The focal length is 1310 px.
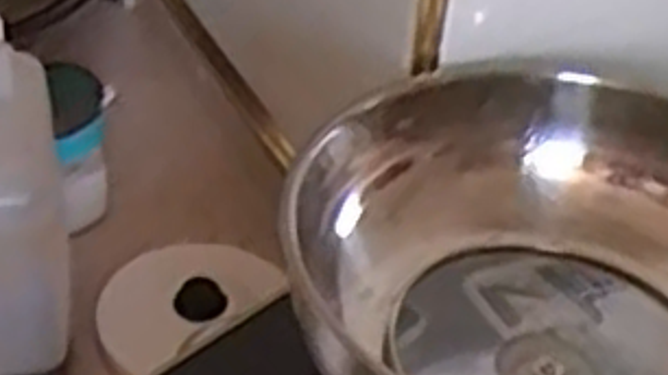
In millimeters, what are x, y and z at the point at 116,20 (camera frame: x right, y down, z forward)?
(-191, -146, 1148)

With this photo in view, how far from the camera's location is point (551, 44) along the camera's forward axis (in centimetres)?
82.0

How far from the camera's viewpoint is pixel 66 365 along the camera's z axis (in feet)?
2.663

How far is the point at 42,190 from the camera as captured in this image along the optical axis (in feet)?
2.367

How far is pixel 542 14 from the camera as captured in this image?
0.802 m

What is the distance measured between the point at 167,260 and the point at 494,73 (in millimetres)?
289

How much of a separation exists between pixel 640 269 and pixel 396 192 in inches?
5.70

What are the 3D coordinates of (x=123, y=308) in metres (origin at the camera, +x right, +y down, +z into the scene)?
(-0.141, 0.081, 0.868)

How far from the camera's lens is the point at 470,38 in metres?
0.860

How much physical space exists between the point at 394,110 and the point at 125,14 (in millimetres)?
513

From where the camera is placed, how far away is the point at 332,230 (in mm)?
673

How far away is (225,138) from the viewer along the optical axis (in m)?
1.037

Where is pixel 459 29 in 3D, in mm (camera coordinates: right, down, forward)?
(79, -100, 849)

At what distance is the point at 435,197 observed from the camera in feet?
2.324

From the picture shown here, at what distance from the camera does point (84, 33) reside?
1.139 metres
